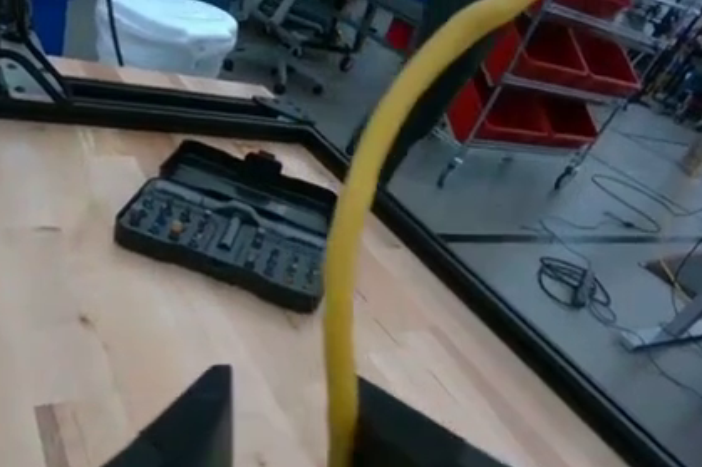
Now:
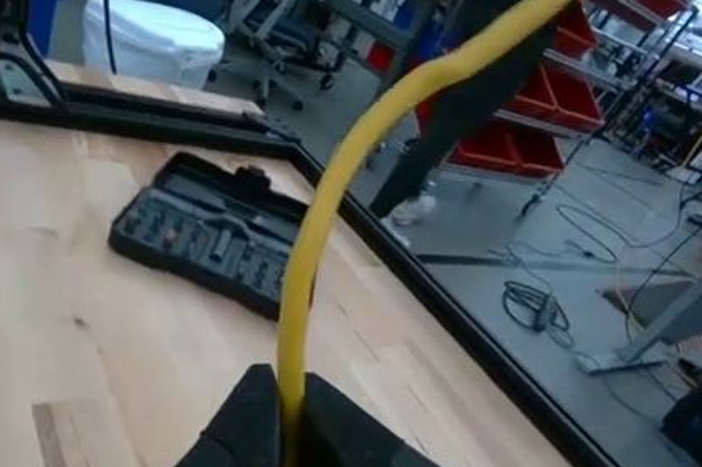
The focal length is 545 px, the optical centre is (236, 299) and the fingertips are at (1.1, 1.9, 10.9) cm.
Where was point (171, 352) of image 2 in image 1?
[179, 346]
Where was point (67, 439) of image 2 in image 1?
[71, 440]
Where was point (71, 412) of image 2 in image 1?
[75, 412]
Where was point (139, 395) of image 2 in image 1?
[145, 392]
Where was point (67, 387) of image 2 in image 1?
[72, 387]
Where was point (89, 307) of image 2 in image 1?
[94, 304]
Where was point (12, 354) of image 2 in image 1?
[14, 355]
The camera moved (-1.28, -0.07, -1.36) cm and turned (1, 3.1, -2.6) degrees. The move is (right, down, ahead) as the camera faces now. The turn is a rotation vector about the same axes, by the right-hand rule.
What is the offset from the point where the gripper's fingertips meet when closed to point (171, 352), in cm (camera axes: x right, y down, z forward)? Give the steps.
Match in image 1: (179, 346)
Lens distortion: small
Without the rotation = (179, 346) rotated by (-1, -3.1, 2.6) degrees = (147, 353)
Shift in x = 147 − 171 = -24 px
Pixels from centre = 147 − 236 = -89 px
Depth = (focal length × move right − pixels from centre × move ahead) / shift = (545 × (-1.28) − (-89) × (-1.36)) / (-24) = (-697.6 − 121.04) / (-24) = -818.64 / (-24) = 34.1 cm
Right of the camera = (x − centre x) × depth / focal length = (171 − 236) × 34.1 / 545 = -4.1 cm
Down from the camera = (y − centre y) × depth / focal length = (352 − 299) × 34.1 / 545 = 3.3 cm
From the fingertips = (right, down, depth) − fingertips = (-4.1, 3.3, 34.1) − (1.1, 1.9, 10.9) = (-5.2, 1.4, 23.2) cm
Between the fingers? no
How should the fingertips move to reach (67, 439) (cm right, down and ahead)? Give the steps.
Match in image 1: (71, 440)
Lens distortion: small
Without the rotation = (71, 440) rotated by (-1, -3.1, 2.6) degrees = (31, 444)
Shift in x = 31 − 67 = -36 px
Pixels from centre = 31 − 236 = -205 px
Depth = (focal length × move right − pixels from centre × move ahead) / shift = (545 × (-1.28) − (-205) × (-1.36)) / (-36) = (-697.6 − 278.8) / (-36) = -976.4 / (-36) = 27.1 cm
Right of the camera = (x − centre x) × depth / focal length = (67 − 236) × 27.1 / 545 = -8.4 cm
Down from the camera = (y − centre y) × depth / focal length = (439 − 299) × 27.1 / 545 = 7.0 cm
From the fingertips = (right, down, depth) − fingertips = (-8.4, 7.0, 27.1) − (1.1, 1.9, 10.9) = (-9.5, 5.1, 16.2) cm
Between the fingers? no
